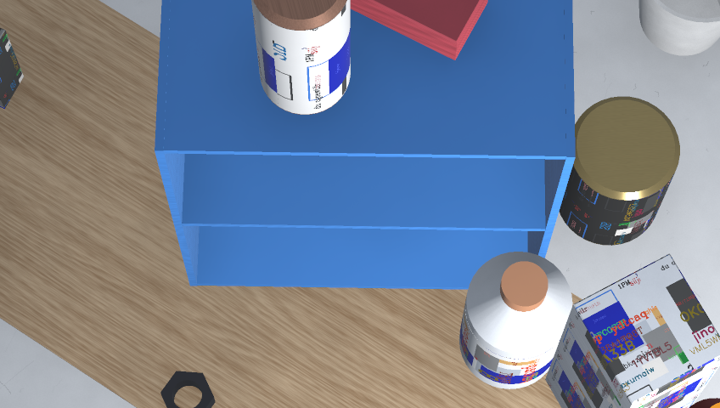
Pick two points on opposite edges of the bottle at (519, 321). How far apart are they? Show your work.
True span ≈ 6.6 cm
Endpoints: (465, 302), (560, 337)
Apparent span = √((560 - 465)² + (337 - 302)²) = 101 px
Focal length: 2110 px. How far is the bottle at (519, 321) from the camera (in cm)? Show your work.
Distance = focal length · true span / apparent span = 2110 · 6.6 / 101 = 137.9 cm
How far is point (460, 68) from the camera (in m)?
1.239
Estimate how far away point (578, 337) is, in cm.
131.2
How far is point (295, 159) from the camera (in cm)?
136.8
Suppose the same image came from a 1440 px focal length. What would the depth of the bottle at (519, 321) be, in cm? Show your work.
Distance = focal length · true span / apparent span = 1440 · 6.6 / 101 = 94.1 cm
